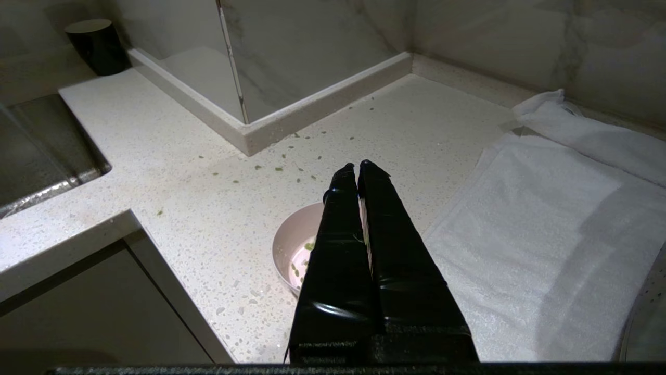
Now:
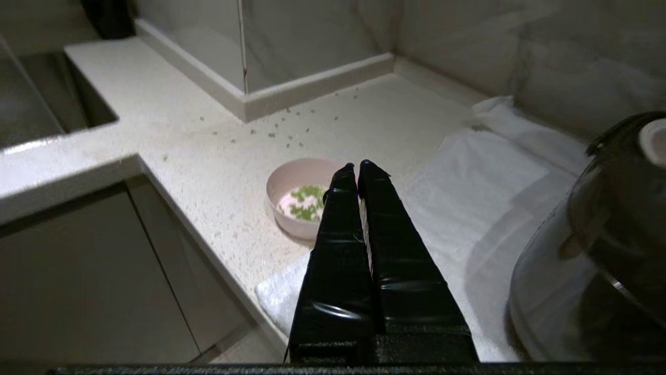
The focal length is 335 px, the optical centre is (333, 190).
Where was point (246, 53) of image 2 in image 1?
[240, 79]
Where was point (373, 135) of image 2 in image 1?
[397, 155]
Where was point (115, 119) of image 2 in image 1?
[107, 168]
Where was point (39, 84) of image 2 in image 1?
[39, 131]
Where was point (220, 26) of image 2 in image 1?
[208, 52]
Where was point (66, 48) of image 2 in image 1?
[61, 90]
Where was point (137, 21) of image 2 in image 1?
[130, 51]
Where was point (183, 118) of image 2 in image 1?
[180, 159]
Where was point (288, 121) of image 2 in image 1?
[297, 149]
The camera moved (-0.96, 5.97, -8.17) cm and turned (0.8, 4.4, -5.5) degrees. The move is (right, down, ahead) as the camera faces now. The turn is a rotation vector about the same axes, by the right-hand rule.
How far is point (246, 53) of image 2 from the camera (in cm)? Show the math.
In image 1: (240, 79)
Lens distortion: small
With the camera's turn undone = (240, 79) rotated by (-0.8, -4.4, 5.5) degrees = (223, 72)
Disparity in x = 223 - 246 = -23 px
Pixels from centre = 223 - 333 = -110 px
Depth = (focal length × move right - pixels from centre × move ahead) / disparity = (335 × (-0.96) - (-110) × (-8.17)) / (-23) = (-321.6 - 898.7) / (-23) = -1220.3 / (-23) = 53.1 cm
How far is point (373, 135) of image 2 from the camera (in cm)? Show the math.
In image 1: (397, 155)
Lens distortion: small
With the camera's turn undone = (397, 155) rotated by (-0.8, -4.4, 5.5) degrees = (373, 165)
Disparity in y = 165 - 135 = 30 px
Pixels from centre = 165 - 190 = -25 px
Depth = (focal length × move down - pixels from centre × move ahead) / disparity = (335 × 5.97 - (-25) × (-8.17)) / 30 = (1999.95 - 204.25) / 30 = 1795.7 / 30 = 59.9 cm
